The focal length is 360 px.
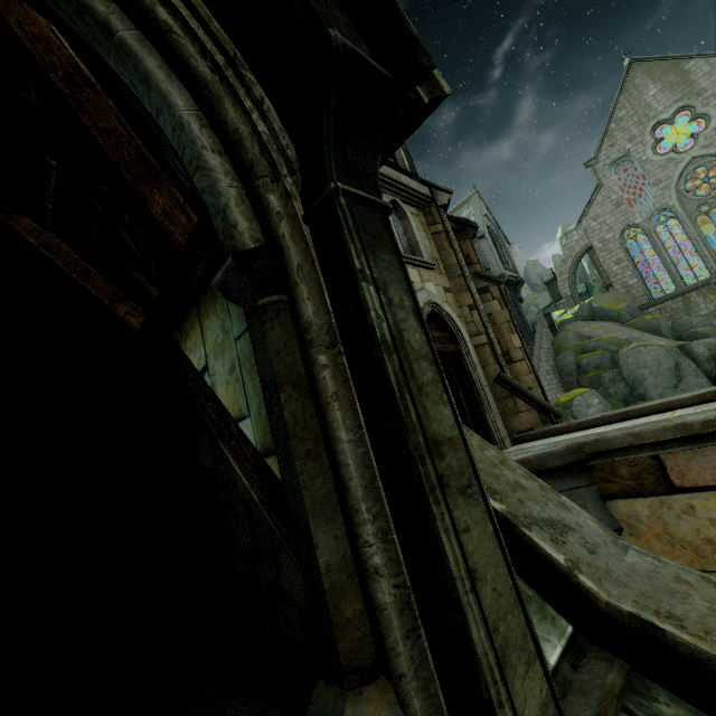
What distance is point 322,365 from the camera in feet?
3.94

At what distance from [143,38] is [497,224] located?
37.8 metres

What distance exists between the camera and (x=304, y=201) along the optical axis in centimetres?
141

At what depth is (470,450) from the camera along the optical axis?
4.01 ft

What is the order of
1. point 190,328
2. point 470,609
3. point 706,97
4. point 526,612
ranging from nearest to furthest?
point 470,609, point 526,612, point 190,328, point 706,97

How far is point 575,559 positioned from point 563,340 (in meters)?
29.4

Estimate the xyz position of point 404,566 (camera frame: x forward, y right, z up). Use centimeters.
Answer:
(109, 14, -63)

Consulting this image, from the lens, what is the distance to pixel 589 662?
1.27m

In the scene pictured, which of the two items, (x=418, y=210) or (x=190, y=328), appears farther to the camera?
(x=418, y=210)

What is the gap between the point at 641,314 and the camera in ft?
98.3

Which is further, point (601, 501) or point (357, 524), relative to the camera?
point (601, 501)

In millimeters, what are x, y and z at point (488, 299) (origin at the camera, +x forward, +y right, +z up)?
(12109, 4409, 1987)

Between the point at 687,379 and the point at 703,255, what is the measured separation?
1745 cm

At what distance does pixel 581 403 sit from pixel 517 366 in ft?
32.6

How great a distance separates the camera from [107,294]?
3.51 metres

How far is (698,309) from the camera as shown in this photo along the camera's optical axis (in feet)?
92.4

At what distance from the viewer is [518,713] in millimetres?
917

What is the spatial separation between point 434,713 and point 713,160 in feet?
136

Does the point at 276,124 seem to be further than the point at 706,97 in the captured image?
No

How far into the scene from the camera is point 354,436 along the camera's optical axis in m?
1.20

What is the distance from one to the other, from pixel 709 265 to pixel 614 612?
38225mm

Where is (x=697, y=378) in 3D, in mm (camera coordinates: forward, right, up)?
(17547, 16642, -1014)

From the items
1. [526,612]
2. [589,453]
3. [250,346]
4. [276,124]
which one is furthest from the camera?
[589,453]
